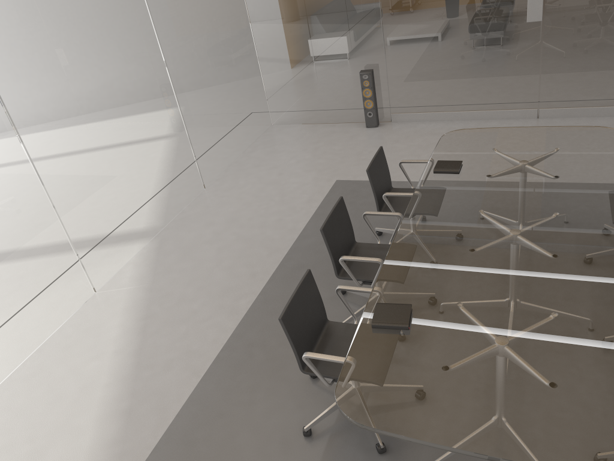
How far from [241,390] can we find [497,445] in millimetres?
1823

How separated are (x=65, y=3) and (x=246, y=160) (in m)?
2.79

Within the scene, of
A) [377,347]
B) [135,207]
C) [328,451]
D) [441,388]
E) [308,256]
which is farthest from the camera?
[135,207]

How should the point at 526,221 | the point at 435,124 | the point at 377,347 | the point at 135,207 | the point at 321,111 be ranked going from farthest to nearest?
the point at 321,111
the point at 435,124
the point at 135,207
the point at 526,221
the point at 377,347

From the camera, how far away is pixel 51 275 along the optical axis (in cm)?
422

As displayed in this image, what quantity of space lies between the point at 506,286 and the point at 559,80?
4015 mm

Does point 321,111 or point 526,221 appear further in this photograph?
point 321,111

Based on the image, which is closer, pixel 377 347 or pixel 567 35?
pixel 377 347

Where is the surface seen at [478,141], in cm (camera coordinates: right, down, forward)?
(135, -69, 418)

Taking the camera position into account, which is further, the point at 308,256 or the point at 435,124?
the point at 435,124

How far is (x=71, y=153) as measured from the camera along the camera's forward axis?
4.33 m

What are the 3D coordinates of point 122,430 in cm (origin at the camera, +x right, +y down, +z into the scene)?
(-115, 124, 330)

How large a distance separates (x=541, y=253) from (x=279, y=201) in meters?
3.05

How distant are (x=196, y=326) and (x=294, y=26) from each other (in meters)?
4.17

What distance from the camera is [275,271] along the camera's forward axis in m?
4.44

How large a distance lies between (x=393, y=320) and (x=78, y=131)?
317 centimetres

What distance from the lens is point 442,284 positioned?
2.81 m

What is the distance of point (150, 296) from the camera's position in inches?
176

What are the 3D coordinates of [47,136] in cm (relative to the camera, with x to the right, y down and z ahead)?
(-201, -72, 411)

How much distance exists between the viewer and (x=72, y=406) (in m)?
3.54

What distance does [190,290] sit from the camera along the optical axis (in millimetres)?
4429

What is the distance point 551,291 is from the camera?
8.59ft

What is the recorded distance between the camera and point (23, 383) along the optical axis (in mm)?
3819
